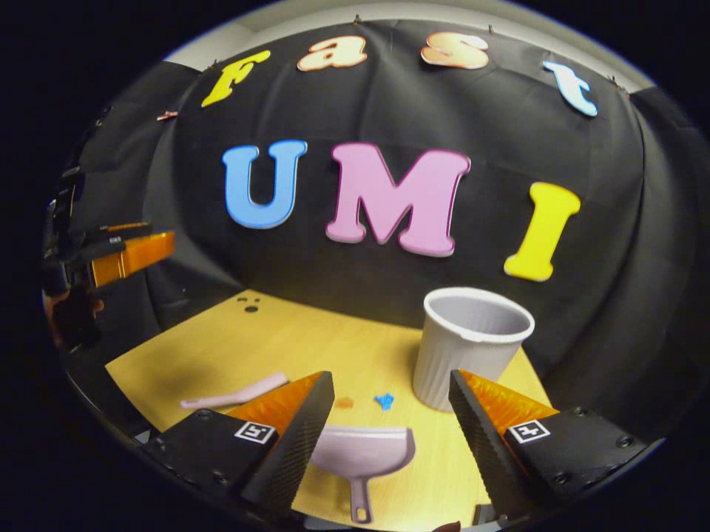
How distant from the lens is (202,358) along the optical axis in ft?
1.677

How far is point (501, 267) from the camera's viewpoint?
0.558 m

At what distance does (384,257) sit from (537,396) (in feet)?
2.040

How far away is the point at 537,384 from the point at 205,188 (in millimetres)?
1322

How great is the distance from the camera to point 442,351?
0.371 m

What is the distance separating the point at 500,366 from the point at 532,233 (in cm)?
40.2

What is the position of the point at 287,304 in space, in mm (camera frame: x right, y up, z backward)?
(-268, -169, -892)

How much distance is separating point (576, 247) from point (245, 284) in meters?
1.155

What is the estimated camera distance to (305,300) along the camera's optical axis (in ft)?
2.654

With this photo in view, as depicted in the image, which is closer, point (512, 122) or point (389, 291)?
point (512, 122)

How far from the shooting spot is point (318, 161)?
59.6cm

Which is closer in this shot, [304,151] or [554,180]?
[554,180]

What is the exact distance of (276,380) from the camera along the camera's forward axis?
433mm

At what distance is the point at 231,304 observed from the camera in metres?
0.846

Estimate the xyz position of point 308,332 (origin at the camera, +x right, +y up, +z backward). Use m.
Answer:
(-0.155, -0.239, -0.719)

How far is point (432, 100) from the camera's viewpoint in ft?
1.429

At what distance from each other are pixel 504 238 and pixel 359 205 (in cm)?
39.9

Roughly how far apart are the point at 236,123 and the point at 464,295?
0.918 metres

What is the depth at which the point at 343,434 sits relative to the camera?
13.67 inches

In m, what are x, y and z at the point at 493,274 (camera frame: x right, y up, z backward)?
(0.380, -0.025, -0.573)
